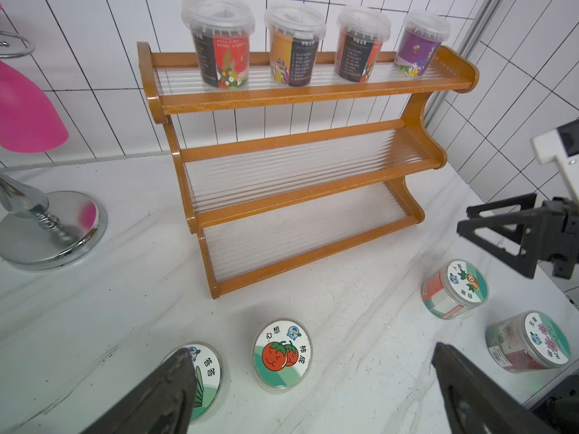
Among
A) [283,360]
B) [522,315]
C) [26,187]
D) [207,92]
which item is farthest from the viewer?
[26,187]

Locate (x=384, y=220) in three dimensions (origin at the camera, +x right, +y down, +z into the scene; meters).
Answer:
(0.231, 0.007, 0.568)

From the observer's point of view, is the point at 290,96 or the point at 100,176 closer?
the point at 290,96

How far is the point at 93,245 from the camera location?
45.8cm

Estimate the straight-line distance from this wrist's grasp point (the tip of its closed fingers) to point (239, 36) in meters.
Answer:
0.269

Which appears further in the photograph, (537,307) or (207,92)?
(537,307)

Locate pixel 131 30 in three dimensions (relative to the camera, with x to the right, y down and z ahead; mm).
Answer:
(-258, -289, 429)

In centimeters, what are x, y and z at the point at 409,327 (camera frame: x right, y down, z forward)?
(22.6, 19.4, 43.7)

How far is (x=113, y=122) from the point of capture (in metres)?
0.518

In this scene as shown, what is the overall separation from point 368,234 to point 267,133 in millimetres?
381

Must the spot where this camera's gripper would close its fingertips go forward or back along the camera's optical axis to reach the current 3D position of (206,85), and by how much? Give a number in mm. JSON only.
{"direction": "forward", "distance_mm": 184}

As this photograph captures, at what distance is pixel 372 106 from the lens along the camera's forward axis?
776 millimetres

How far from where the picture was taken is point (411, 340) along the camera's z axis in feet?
1.396

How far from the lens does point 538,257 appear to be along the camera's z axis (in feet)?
0.708

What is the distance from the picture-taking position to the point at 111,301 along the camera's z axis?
411 millimetres

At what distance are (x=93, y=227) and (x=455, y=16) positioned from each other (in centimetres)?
95.9

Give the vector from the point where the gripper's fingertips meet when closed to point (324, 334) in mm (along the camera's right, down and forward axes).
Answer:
(55, 139, 321)

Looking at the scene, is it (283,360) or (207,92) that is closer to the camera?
(207,92)

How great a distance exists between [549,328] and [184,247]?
25.54 inches

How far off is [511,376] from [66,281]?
2.549ft

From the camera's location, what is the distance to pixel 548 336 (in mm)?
364

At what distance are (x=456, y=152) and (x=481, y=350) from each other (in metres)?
0.565

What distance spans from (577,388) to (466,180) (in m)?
0.529

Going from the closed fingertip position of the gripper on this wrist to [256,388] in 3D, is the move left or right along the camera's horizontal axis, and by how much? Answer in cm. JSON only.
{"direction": "left", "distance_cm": 5.6}

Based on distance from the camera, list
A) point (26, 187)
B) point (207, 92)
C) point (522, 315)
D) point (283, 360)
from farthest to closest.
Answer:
point (26, 187) → point (522, 315) → point (283, 360) → point (207, 92)

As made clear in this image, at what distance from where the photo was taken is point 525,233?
0.757 feet

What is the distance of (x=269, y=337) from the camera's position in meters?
0.328
